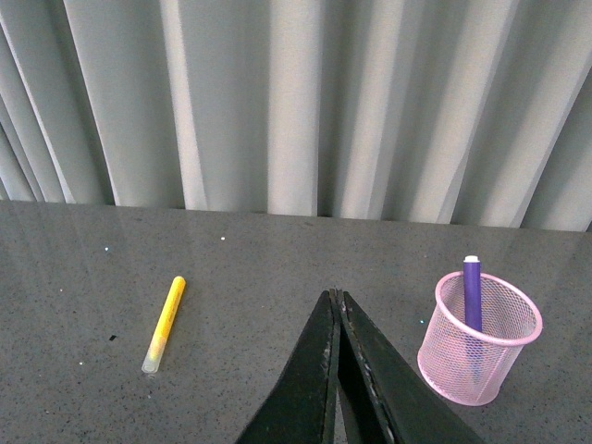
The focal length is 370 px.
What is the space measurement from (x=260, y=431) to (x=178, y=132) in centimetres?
57.5

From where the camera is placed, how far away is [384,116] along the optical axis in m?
0.542

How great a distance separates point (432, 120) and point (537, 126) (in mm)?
155

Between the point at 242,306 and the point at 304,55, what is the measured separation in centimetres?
34.0

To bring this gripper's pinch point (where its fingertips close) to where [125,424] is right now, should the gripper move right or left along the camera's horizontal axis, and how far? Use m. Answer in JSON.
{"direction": "left", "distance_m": 0.157}

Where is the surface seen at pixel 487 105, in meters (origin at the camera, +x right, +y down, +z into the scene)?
(0.297, -0.188, 0.567)

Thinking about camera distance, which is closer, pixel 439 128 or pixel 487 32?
pixel 487 32

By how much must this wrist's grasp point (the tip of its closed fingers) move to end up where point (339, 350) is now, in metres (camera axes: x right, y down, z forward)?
(0.000, 0.005, -0.023)

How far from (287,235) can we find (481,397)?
34.2 centimetres

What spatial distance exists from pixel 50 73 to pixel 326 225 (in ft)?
1.547

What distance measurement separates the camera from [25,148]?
1.888ft

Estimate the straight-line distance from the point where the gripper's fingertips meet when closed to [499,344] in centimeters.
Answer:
25.9

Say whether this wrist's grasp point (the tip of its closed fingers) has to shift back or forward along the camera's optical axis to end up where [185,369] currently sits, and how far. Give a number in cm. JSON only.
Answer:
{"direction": "forward", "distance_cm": 26.7}

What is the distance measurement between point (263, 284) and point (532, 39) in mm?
505

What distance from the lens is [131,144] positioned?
0.586m

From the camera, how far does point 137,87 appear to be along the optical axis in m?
0.548

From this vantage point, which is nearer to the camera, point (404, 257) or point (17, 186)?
point (404, 257)

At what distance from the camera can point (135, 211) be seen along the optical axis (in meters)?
0.631

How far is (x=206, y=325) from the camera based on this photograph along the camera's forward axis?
42.0 cm

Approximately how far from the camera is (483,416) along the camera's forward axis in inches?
13.45

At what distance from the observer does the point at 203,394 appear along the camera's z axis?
34.6 cm

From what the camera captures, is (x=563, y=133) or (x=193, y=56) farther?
(x=563, y=133)

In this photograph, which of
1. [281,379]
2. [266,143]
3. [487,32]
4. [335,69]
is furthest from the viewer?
[266,143]

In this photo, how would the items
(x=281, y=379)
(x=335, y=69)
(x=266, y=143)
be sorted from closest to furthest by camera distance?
(x=281, y=379)
(x=335, y=69)
(x=266, y=143)

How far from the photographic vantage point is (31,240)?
0.547 m

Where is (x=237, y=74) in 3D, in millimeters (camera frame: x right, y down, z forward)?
(-86, -224, 538)

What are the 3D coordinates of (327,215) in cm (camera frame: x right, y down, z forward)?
(5.9, -2.3, 68.1)
